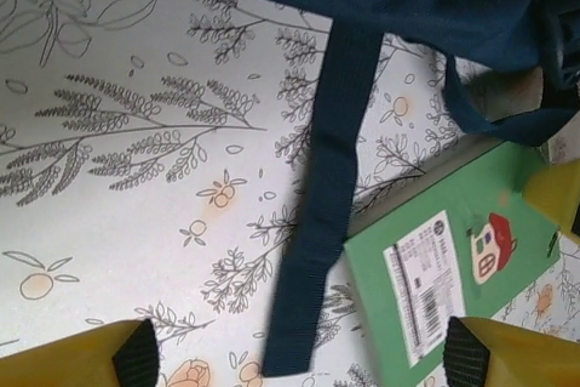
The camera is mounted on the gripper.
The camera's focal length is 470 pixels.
How far must I translate sideways so my jaws align with the strap (centimetres)? Digits only. Count left as positive. Answer: -0.7
How far must the jaws travel forward to reach the level of the strap (centimetres)? Digits only. Answer: 9.3
